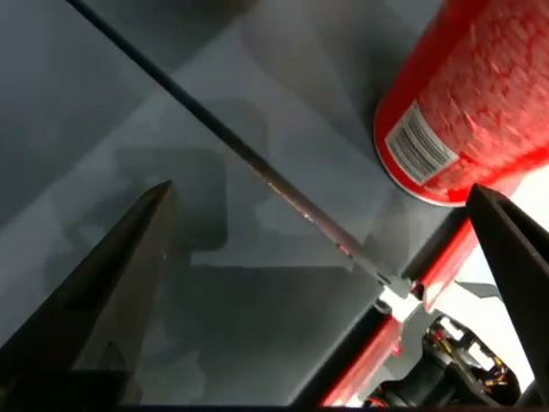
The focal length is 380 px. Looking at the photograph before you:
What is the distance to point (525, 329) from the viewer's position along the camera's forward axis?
0.093 meters

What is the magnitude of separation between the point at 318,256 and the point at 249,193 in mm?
40

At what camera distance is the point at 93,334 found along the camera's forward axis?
0.250 feet

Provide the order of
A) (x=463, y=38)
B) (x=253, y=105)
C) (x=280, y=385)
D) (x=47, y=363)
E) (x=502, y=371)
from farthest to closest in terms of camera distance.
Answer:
(x=502, y=371), (x=253, y=105), (x=280, y=385), (x=463, y=38), (x=47, y=363)

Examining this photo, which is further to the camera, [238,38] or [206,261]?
[238,38]

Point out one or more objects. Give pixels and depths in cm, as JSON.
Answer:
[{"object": "red can", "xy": [504, 103], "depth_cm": 9.5}]

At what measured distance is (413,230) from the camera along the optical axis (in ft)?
0.529

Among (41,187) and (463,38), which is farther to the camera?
(41,187)

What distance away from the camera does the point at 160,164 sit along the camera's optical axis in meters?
0.166

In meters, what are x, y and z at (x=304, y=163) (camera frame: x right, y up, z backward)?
(0.014, 0.019, -0.168)

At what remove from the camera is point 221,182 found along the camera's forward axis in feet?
0.540

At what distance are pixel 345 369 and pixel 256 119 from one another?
11.3 centimetres

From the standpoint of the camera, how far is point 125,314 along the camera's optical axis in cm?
9.1

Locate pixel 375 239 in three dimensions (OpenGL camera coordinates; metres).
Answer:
(0.044, -0.015, -0.160)

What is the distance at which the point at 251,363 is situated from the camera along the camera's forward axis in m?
0.148

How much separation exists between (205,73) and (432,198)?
0.116 m

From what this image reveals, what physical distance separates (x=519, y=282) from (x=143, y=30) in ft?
0.596

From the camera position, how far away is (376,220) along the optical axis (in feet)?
0.531
